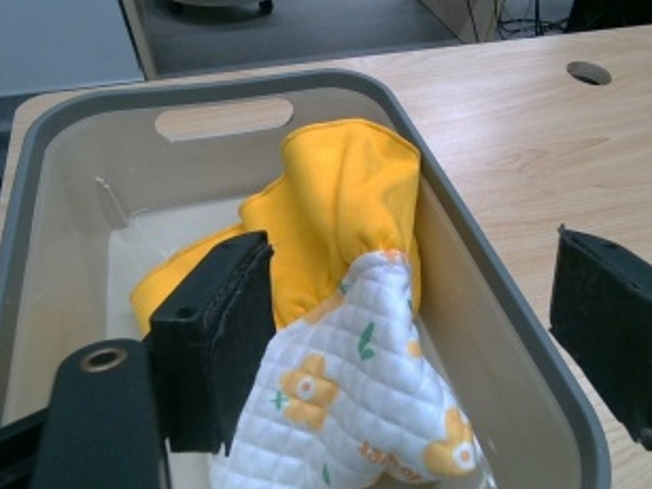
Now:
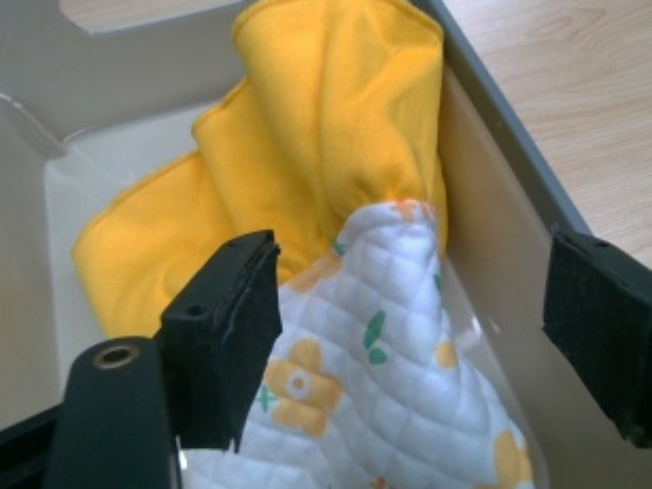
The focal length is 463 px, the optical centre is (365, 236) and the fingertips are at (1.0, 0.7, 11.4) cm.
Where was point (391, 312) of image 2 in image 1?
[378, 322]
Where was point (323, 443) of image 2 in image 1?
[322, 433]
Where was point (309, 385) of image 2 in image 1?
[314, 388]
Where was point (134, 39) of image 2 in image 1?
[200, 147]
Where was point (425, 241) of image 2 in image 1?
[403, 278]
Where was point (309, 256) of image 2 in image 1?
[319, 297]
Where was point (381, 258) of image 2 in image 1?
[373, 287]
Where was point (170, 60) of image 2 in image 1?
[222, 163]
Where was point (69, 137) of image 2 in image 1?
[133, 213]
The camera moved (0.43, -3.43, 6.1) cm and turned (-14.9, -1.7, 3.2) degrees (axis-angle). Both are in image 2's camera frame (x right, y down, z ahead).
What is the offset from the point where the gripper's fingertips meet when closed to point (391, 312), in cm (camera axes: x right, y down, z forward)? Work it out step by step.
Match in image 1: (378, 322)
Lens distortion: small
Without the rotation = (378, 322) rotated by (14.9, 1.7, -3.2) degrees = (393, 199)
Parallax in y = 199 - 312 = -113 px
Pixels from centre = 199 - 236 = -37 px
Depth = (focal length × move down - pixels from centre × move ahead) / parallax = (463 × (-3.43) - (-37) × 6.1) / (-113) = (-1588.09 - (-225.7)) / (-113) = -1362.39 / (-113) = 12.1 cm
Right of the camera = (x - centre x) × depth / focal length = (391 - 365) × 12.1 / 463 = 0.7 cm
Down from the camera = (y - centre y) × depth / focal length = (312 - 236) × 12.1 / 463 = 2.0 cm
Offset = (right, down, depth) - fingertips = (0.7, 2.0, 12.1) - (1.0, 0.7, 11.4) = (-0.3, 1.3, 0.7) cm
Between the fingers? maybe
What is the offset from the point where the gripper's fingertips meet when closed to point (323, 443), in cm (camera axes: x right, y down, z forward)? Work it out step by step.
Match in image 1: (322, 433)
Lens distortion: small
Without the rotation = (322, 433) rotated by (14.9, 1.7, -3.2) degrees = (345, 304)
Parallax in y = 304 - 443 = -139 px
Pixels from centre = 304 - 236 = 68 px
Depth = (focal length × move down - pixels from centre × move ahead) / parallax = (463 × (-3.43) - 68 × 6.1) / (-139) = (-1588.09 - 414.8) / (-139) = -2002.89 / (-139) = 14.4 cm
Right of the camera = (x - centre x) × depth / focal length = (323 - 365) × 14.4 / 463 = -1.3 cm
Down from the camera = (y - centre y) × depth / focal length = (443 - 236) × 14.4 / 463 = 6.4 cm
Offset = (right, down, depth) - fingertips = (-1.3, 6.4, 14.4) - (1.0, 0.7, 11.4) = (-2.3, 5.7, 3.0) cm
Between the fingers? no
